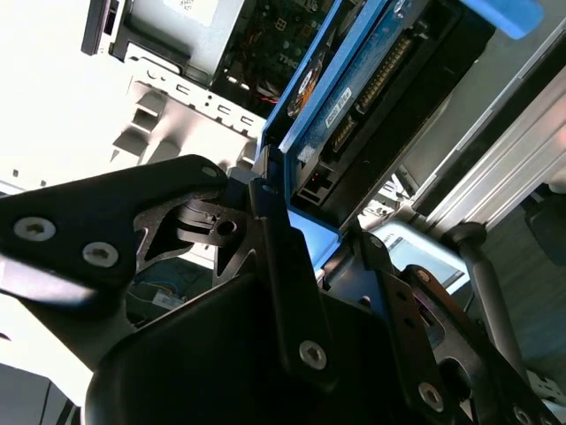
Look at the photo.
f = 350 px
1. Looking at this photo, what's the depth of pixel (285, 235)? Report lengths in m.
roughly 0.095 meters
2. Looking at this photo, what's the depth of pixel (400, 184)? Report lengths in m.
roughly 0.384 meters
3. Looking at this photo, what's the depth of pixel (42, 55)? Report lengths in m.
roughly 0.435 meters
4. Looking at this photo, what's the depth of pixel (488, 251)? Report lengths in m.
roughly 1.711 meters
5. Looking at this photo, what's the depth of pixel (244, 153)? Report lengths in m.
roughly 0.482 meters
